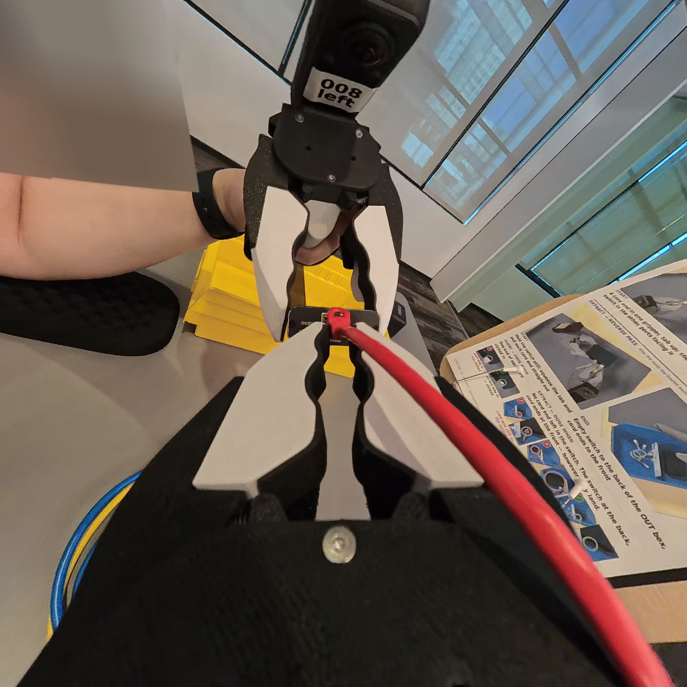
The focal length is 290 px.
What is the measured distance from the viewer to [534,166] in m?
2.871

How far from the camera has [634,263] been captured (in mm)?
4147

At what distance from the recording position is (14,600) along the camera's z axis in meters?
0.192

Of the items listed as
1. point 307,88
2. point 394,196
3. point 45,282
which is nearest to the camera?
point 307,88

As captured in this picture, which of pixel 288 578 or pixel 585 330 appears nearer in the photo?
pixel 288 578

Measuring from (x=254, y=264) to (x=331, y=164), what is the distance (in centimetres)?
8.4

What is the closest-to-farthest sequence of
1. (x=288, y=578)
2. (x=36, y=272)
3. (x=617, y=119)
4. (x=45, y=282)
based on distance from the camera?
(x=288, y=578) < (x=36, y=272) < (x=45, y=282) < (x=617, y=119)

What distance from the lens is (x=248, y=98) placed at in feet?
7.144

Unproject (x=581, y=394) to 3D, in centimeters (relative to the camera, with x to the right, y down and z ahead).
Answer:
(28.2, 6.0, 34.1)

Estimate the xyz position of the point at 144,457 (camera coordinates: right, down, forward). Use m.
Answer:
(-0.193, 0.110, 0.279)

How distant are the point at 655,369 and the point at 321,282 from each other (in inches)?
19.44

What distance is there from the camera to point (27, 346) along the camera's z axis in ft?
0.919

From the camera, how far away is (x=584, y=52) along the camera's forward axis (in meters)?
2.318

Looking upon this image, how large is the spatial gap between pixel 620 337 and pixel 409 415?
412 millimetres

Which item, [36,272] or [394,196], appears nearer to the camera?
[394,196]

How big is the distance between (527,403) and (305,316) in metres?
0.343

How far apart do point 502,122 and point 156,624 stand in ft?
11.765

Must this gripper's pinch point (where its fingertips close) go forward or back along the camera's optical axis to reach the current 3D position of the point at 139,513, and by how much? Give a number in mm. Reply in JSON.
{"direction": "back", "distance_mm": 87}

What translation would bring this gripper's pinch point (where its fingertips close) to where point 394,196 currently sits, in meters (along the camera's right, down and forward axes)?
(0.037, -0.096, 0.055)

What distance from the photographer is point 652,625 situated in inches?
9.47

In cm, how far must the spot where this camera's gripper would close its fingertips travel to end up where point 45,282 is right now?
36.0

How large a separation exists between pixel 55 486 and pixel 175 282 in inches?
11.27

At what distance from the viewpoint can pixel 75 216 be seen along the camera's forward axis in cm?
26.2

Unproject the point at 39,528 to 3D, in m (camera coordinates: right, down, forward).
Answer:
(-0.228, 0.139, 0.216)

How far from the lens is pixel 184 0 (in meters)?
1.801

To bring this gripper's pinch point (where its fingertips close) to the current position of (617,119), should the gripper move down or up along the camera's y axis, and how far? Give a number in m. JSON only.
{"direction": "up", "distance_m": 1.892}

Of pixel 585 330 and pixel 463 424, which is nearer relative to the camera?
pixel 463 424
